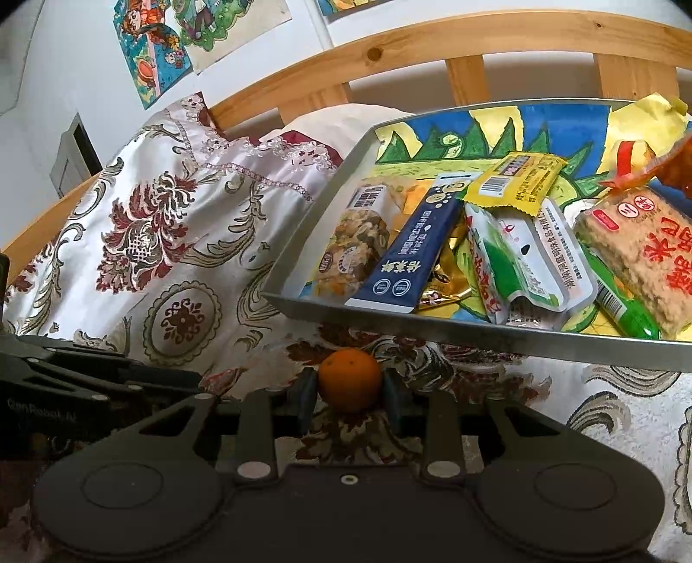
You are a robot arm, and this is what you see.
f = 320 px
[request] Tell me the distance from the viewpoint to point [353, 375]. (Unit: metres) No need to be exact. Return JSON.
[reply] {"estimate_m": 0.13}
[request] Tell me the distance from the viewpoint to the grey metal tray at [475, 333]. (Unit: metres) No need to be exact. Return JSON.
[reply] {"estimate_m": 0.15}
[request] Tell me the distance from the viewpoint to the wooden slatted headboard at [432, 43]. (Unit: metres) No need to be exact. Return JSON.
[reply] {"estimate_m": 0.27}
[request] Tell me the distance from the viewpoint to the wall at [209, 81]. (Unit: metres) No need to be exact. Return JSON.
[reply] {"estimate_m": 0.48}
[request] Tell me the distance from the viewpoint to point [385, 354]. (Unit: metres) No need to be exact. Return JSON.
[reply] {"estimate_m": 0.18}
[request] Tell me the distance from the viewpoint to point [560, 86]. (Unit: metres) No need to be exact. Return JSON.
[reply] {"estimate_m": 0.25}
